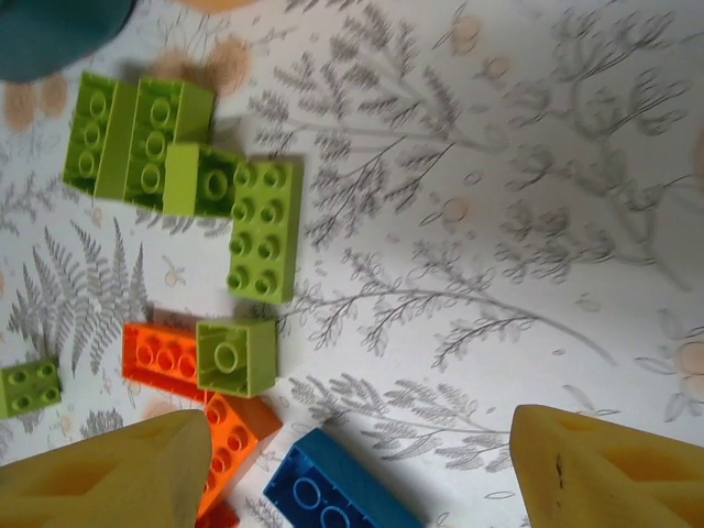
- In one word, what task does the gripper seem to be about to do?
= Picking
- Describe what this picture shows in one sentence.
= Two yellow gripper fingers reach in from the bottom of the view over a pale, plant-patterned surface scattered with green, orange and blue toy bricks.
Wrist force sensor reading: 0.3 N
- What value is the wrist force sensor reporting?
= The wrist force sensor reads 0.3 N.
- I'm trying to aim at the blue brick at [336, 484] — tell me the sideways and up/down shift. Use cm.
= 0.8 left; 7.9 down
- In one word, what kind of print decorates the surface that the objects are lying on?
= Botanical
